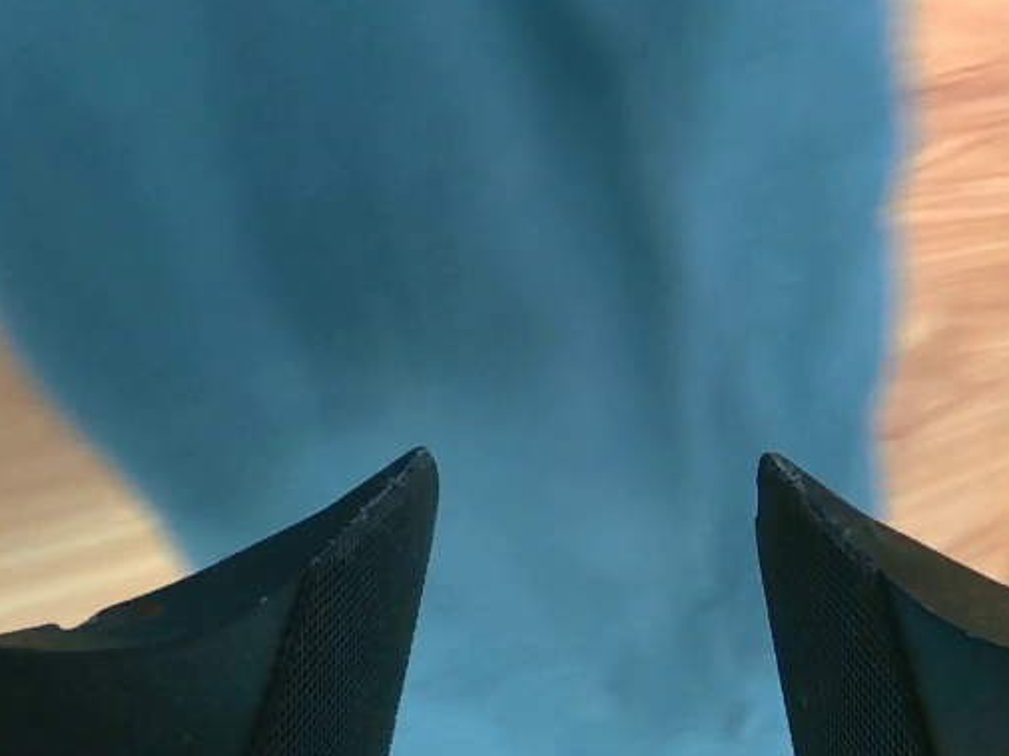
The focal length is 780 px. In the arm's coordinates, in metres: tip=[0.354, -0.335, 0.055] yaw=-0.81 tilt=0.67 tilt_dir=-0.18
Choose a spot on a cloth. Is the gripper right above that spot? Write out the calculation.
Cloth: at (339, 176)
Spot straight below the gripper: (494, 380)
Error right in the picture: about -0.029 m
Error up in the picture: about 0.052 m
Picture right, in the arm's axes = (cos(yaw), sin(yaw)) = (cos(-0.81), sin(-0.81)) = (0.689, -0.724)
Picture up, in the arm's axes = (-sin(yaw), cos(yaw)) = (0.724, 0.689)
Move = error right * picture right + error up * picture up = -0.029 * (0.689, -0.724) + 0.052 * (0.724, 0.689) = (0.018, 0.057) m
Target = tip + move = (0.354, -0.335) + (0.018, 0.057) = (0.372, -0.278) m
Length of the move = sqrt(0.018^2 + 0.057^2) = 0.060 m
Lined up (within 0.02 m)? 0.060 >= 0.02, so no
